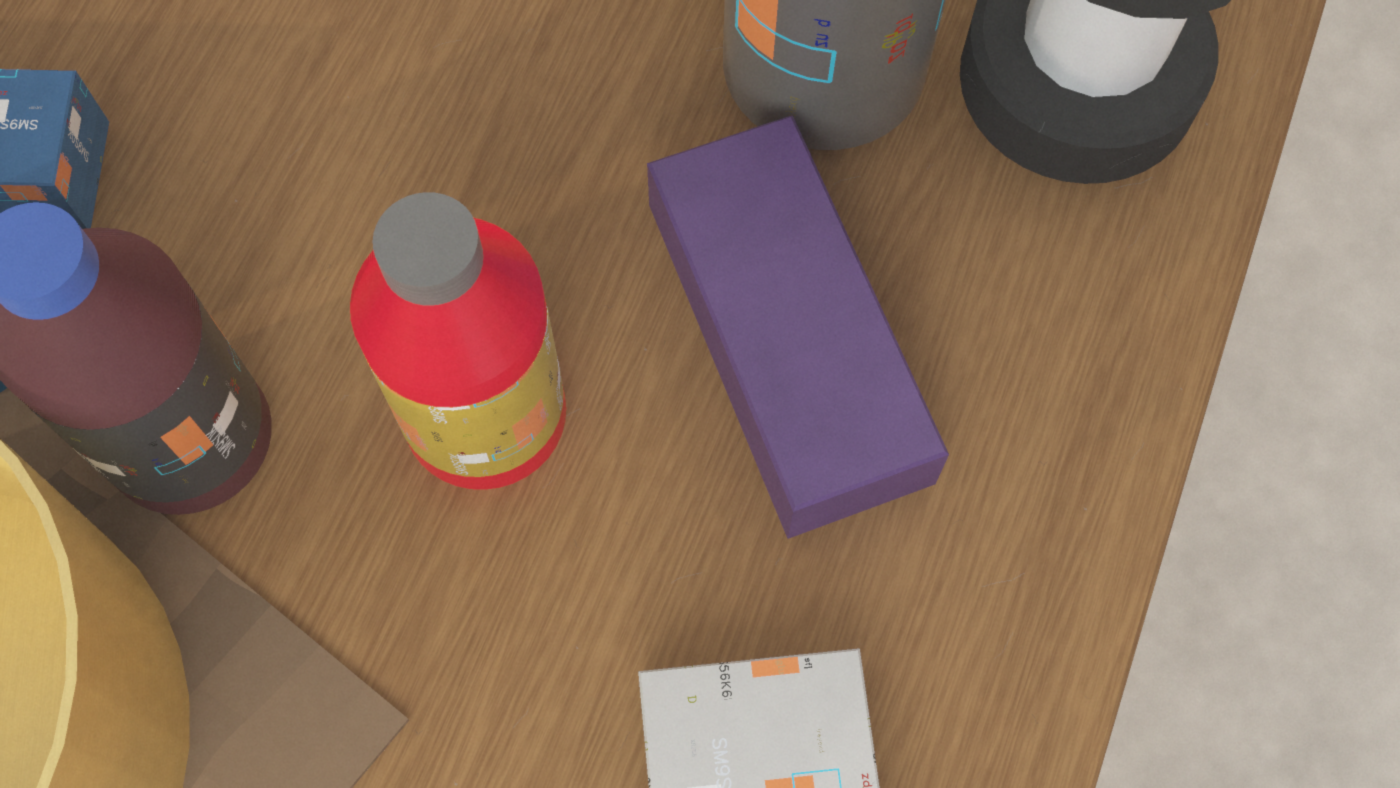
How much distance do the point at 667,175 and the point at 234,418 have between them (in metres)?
0.175

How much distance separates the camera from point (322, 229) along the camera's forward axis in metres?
0.614

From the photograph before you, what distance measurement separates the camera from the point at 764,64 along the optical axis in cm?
58.3

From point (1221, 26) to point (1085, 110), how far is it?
0.098 m

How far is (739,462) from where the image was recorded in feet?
1.906

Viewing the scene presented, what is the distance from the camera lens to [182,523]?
1.875 feet

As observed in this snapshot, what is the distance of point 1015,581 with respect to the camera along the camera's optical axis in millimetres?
565

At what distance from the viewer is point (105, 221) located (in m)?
0.615

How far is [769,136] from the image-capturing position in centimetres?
58.9

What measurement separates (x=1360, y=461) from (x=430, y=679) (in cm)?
96.8

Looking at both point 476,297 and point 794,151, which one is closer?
point 476,297

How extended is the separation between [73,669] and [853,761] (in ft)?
0.780

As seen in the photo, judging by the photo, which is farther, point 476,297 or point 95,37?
point 95,37

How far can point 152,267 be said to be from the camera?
0.479 m

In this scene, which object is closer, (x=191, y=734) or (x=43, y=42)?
(x=191, y=734)

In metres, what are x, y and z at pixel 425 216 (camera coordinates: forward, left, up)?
(0.459, 0.079, 0.051)

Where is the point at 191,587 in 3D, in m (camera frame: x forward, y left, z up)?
(0.560, 0.178, -0.068)
